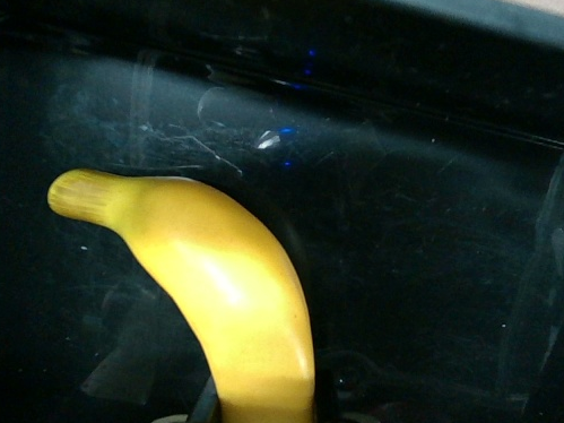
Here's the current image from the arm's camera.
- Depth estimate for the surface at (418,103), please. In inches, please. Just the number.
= 6.0
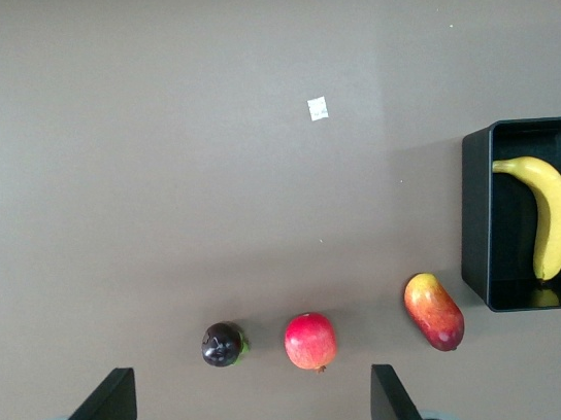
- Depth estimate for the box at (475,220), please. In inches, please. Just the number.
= 21.1
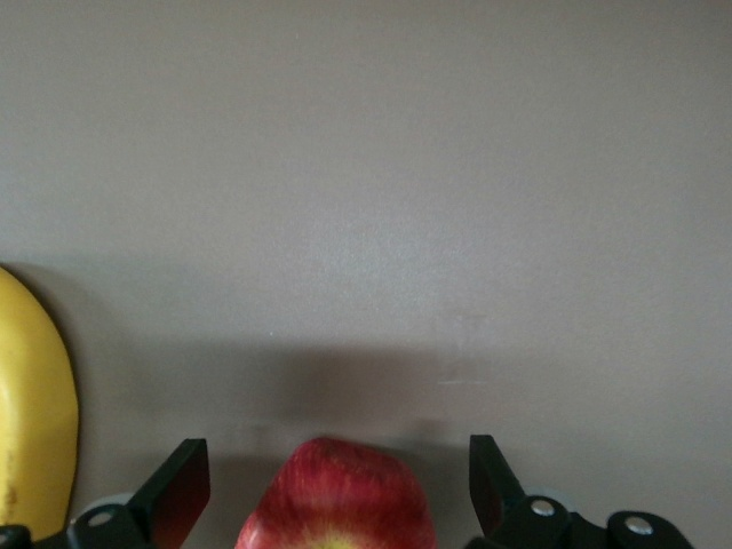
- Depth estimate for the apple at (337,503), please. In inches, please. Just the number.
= 5.6
